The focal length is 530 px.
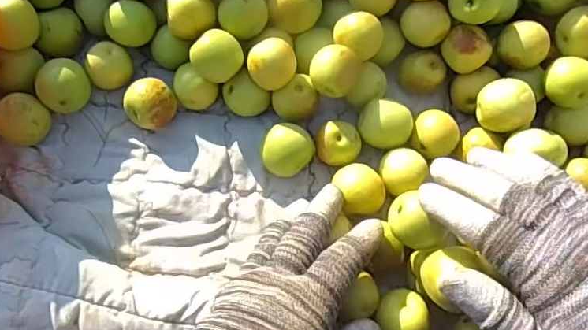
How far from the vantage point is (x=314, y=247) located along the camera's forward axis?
326 millimetres

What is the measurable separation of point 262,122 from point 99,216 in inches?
5.42

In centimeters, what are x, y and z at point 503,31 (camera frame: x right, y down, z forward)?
(15.7, -10.0, 40.0)

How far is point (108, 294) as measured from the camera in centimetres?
35.1

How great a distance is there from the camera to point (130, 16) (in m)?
0.389

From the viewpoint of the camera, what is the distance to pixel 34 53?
39.7 cm

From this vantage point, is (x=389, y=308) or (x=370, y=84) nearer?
(x=389, y=308)

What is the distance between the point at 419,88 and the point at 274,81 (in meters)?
0.115

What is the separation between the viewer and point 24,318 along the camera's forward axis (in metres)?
0.335

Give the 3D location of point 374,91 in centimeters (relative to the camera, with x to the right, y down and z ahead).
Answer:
(6.1, -5.5, 40.0)

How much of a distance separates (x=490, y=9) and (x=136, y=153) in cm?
27.7

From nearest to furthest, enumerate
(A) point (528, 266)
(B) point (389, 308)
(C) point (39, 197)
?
1. (A) point (528, 266)
2. (B) point (389, 308)
3. (C) point (39, 197)

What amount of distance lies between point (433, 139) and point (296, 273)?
0.148m

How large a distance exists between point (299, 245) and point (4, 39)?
251mm

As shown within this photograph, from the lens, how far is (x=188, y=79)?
39.5cm

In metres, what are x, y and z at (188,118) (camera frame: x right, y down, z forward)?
(-0.081, -0.036, 0.411)

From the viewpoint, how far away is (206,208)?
392 millimetres

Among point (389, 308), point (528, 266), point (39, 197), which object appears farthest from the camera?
point (39, 197)

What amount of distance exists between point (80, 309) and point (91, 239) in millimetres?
50

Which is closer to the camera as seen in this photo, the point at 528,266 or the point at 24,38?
the point at 528,266

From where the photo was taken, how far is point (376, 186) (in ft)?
1.223

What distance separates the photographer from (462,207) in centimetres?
30.6

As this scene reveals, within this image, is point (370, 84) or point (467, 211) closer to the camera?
point (467, 211)
